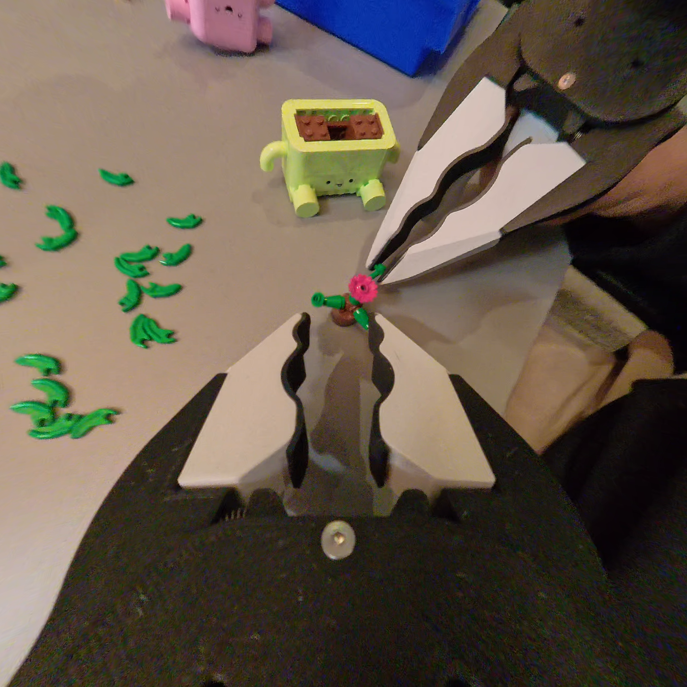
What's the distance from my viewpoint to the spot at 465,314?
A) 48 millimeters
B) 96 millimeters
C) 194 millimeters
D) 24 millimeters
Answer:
C)
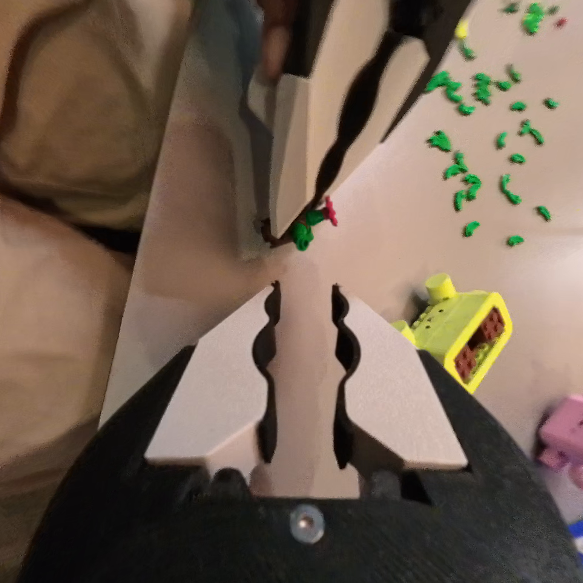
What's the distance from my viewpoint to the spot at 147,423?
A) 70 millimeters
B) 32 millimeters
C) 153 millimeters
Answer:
A)
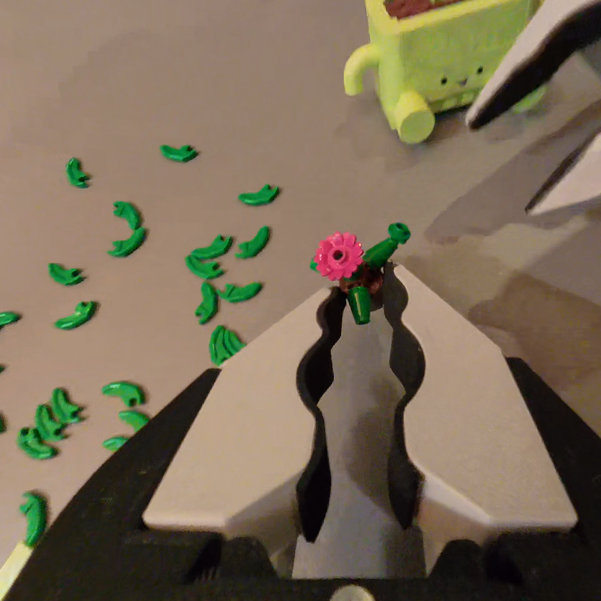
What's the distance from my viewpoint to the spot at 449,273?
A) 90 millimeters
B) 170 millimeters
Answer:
B)
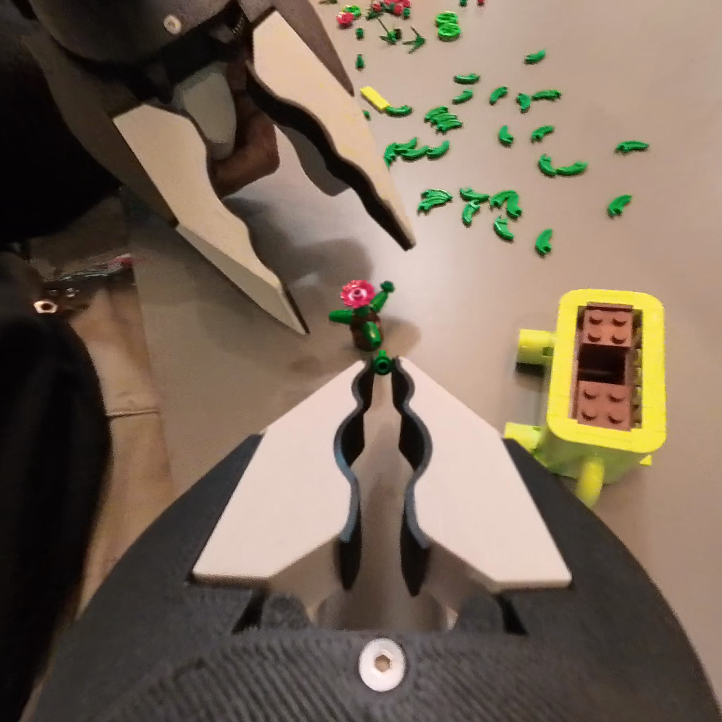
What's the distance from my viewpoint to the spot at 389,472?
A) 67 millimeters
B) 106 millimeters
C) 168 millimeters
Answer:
C)
